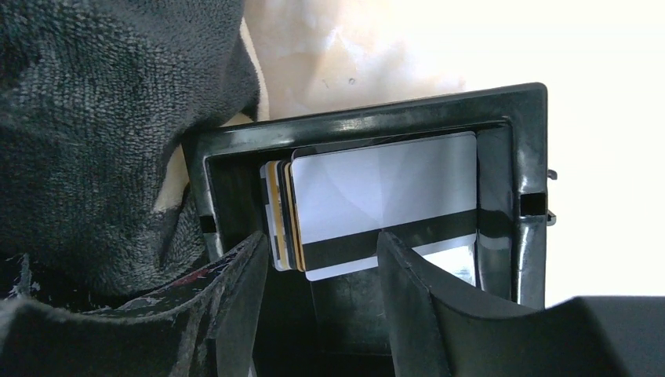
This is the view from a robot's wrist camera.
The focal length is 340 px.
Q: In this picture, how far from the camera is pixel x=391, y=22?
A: Somewhere near 16.6 cm.
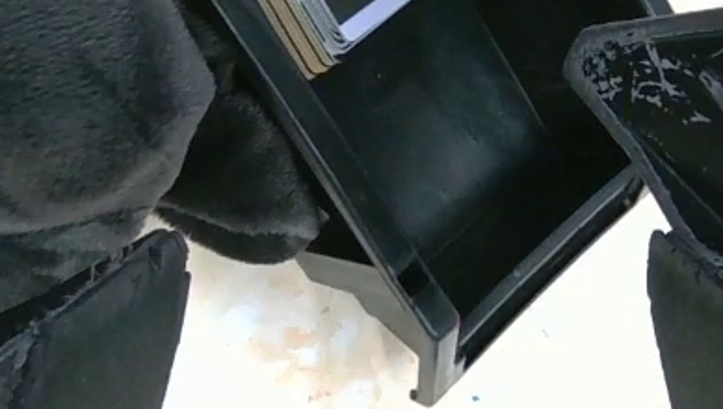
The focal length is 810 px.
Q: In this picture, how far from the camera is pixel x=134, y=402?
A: Somewhere near 12.6 cm.
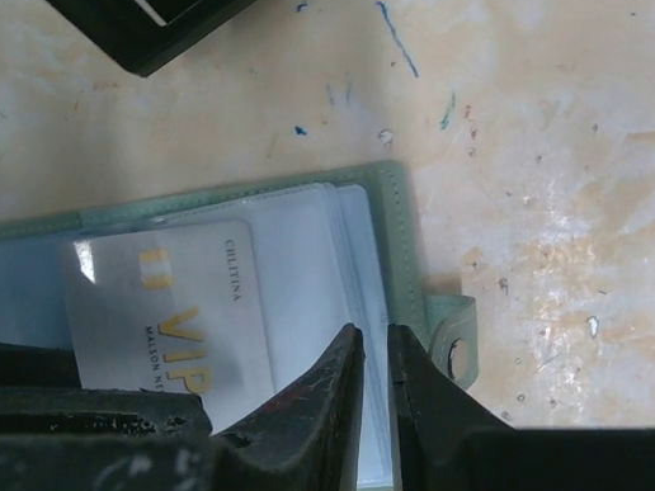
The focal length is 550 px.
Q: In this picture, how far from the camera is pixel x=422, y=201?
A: Somewhere near 16.4 cm.
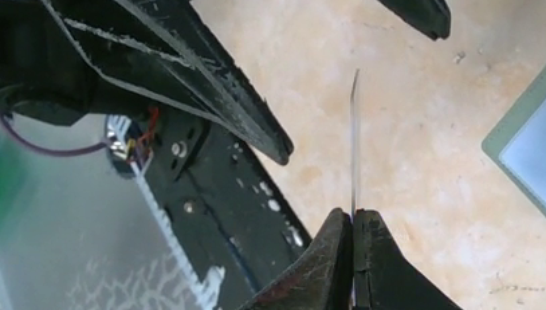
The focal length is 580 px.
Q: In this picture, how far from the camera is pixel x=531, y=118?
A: Somewhere near 27.5 cm.
